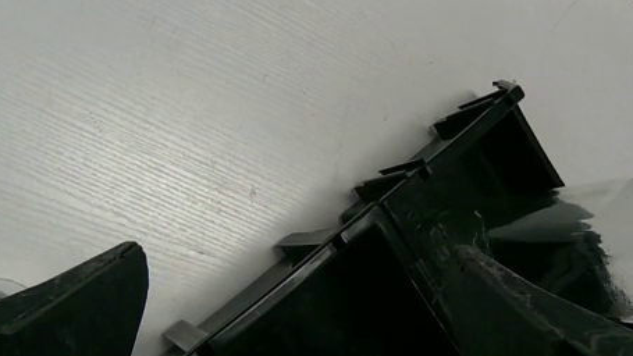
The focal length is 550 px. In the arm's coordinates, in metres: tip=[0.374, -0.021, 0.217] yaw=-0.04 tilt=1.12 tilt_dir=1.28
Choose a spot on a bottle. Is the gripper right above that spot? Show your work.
Bottle: at (629, 249)
Spot straight below the gripper: (156, 274)
Error right in the image ≈ 0.164 m
Error up in the image ≈ 0.008 m
Image right, in the arm's axes = (cos(yaw), sin(yaw)) = (cos(-0.04), sin(-0.04)) = (0.999, -0.040)
Image up, in the arm's axes = (-sin(yaw), cos(yaw)) = (0.040, 0.999)
Move = error right × image right + error up × image up = 0.164 × (0.999, -0.040) + 0.008 × (0.040, 0.999) = (0.164, 0.001) m
Target = tip + move = (0.374, -0.021) + (0.164, 0.001) = (0.538, -0.020) m
Distance to move = √(0.164² + 0.001²) = 0.164 m
Lined up (within 0.02 m)? 0.164 ≥ 0.02, so no
